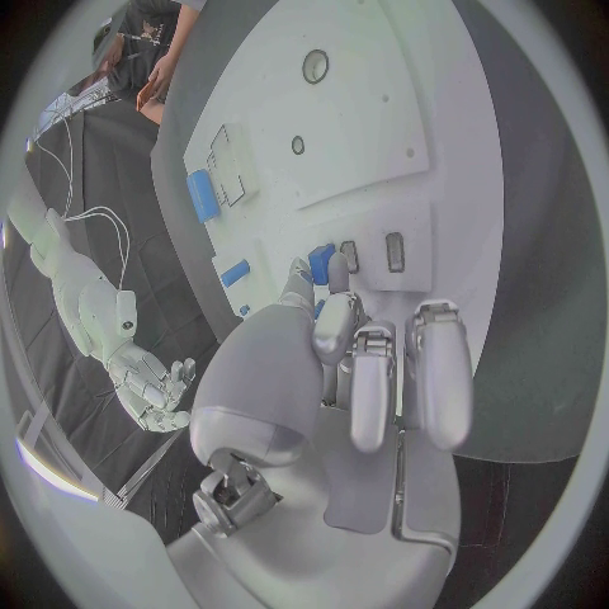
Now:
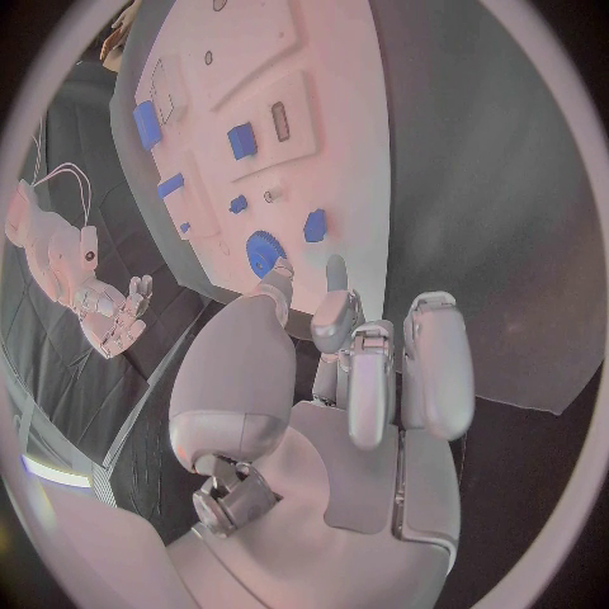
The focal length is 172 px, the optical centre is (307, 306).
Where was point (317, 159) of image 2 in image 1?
[425, 293]
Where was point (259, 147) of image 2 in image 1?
[361, 269]
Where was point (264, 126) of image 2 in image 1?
[373, 251]
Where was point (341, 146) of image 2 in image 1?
[452, 287]
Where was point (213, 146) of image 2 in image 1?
[294, 246]
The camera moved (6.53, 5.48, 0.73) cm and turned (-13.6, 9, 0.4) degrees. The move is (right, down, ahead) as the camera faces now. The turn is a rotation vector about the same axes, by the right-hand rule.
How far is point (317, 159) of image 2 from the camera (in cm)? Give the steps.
Match in image 1: (425, 293)
Lens distortion: too large to triangulate
Depth by eye ~ 11.7 cm
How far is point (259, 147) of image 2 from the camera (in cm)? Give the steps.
Match in image 1: (361, 269)
Lens distortion: too large to triangulate
Depth by eye ~ 12.4 cm
